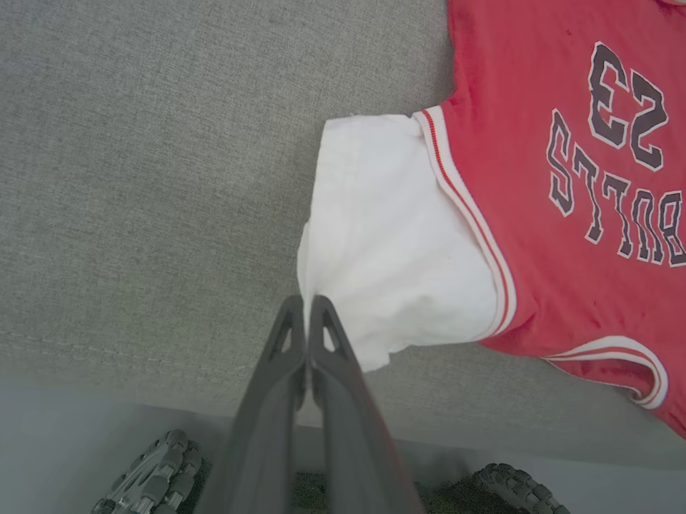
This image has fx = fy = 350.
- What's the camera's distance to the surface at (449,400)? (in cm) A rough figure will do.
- 22 cm.
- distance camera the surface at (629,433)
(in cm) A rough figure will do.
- 30 cm.
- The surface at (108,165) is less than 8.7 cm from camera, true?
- No.
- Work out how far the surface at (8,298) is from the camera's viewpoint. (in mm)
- 140 mm.
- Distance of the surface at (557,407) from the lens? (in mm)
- 255 mm.
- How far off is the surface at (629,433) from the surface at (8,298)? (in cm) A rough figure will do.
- 43 cm.
